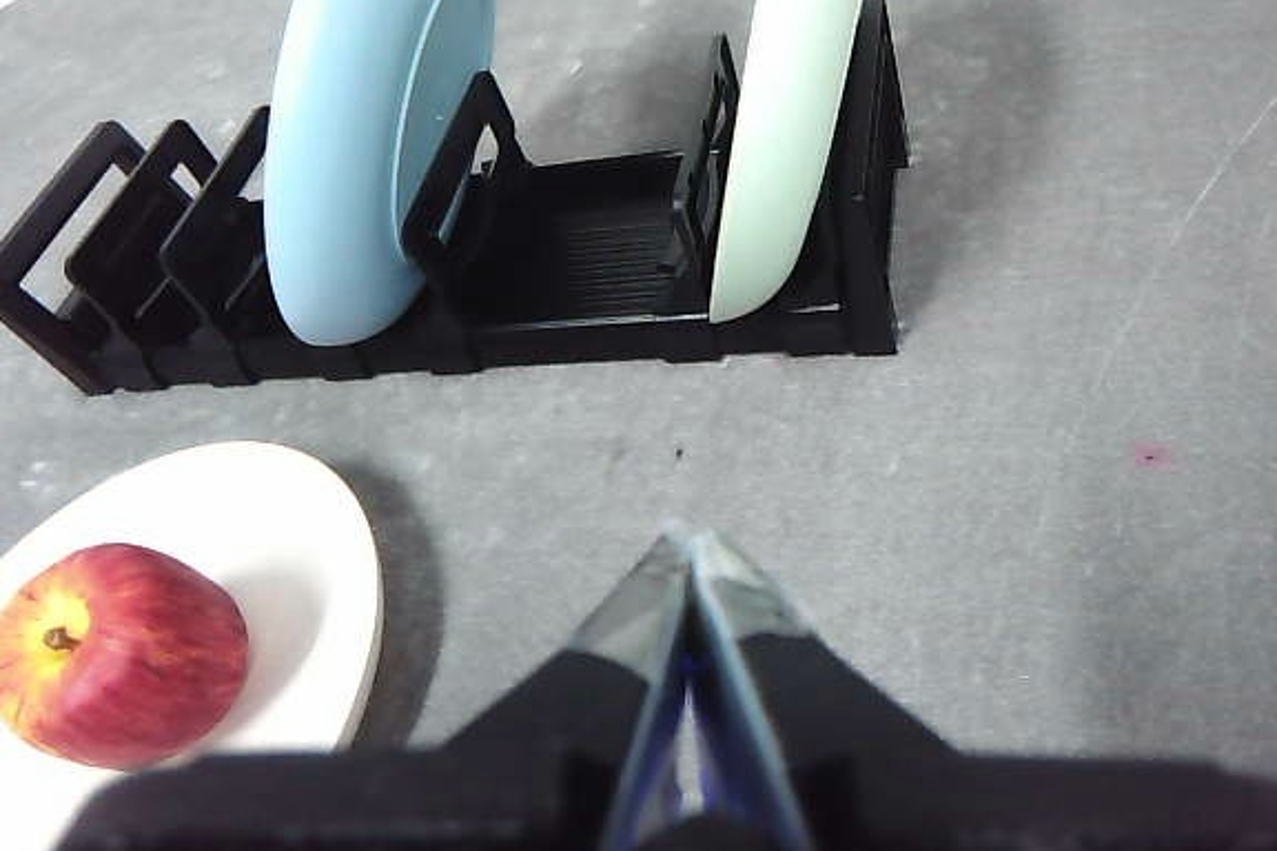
check: width of the apple located at (114,650) < 0.1 metres? Answer yes or no. yes
Q: distance between the yellow plate located at (298,548) and the table located at (1116,391)? I'd say 0.310 metres.
Which of the apple located at (114,650) and the yellow plate located at (298,548) is at the greater distance from the camera? The yellow plate is farther.
Is the table located at (1116,391) farther from the camera than the rack located at (473,269), or is it the other way around? That would be the rack.
